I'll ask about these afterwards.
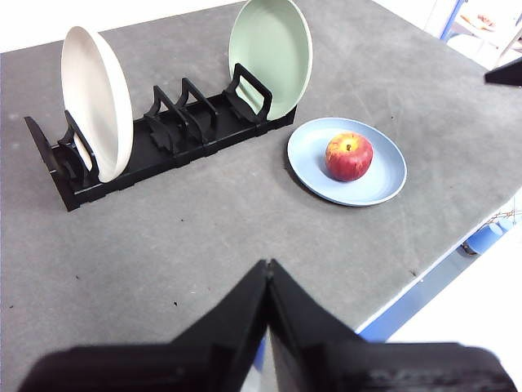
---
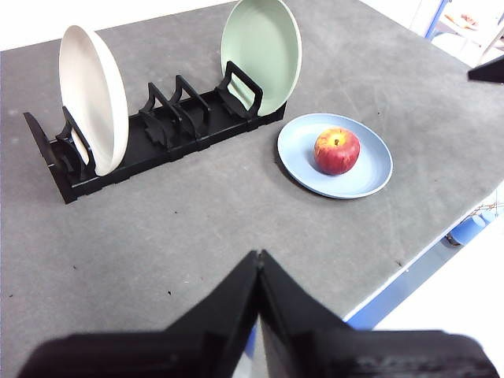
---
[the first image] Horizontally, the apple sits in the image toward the right.
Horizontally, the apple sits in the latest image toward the right.
